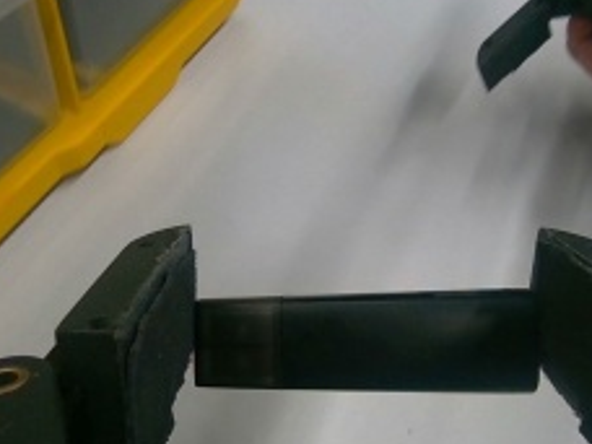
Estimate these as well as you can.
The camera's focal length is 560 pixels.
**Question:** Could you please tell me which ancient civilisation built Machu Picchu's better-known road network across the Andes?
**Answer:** The Inca civilisation built the great road network across the Andes.

**Question:** Looking at this photo, what's the depth of the spot at x=74, y=84? Use mm.
**Answer:** 228 mm

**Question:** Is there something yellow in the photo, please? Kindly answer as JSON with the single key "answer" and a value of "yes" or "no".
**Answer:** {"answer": "yes"}

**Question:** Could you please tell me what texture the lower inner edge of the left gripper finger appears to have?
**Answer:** Rough and jagged

**Question:** how far past the flat black bar at x=367, y=341 is the spot at x=393, y=271, depth-wise
Use mm.
**Answer:** 160 mm

**Question:** Would you say the spot at x=364, y=286 is behind the spot at x=336, y=40, depth-wise, from the camera's view?
**Answer:** no

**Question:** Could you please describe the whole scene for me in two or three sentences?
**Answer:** Two dark gripper fingers hold a black, bar-shaped object above a pale, plain surface. A yellow-framed item with greyish panels is at the upper left, and another dark object is partly visible at the upper right. Soft shadows fall across the surface.

